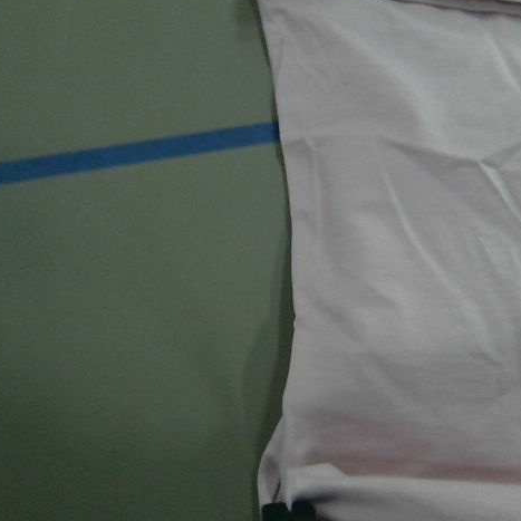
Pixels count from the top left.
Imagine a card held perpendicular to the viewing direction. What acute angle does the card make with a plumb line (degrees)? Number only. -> 76
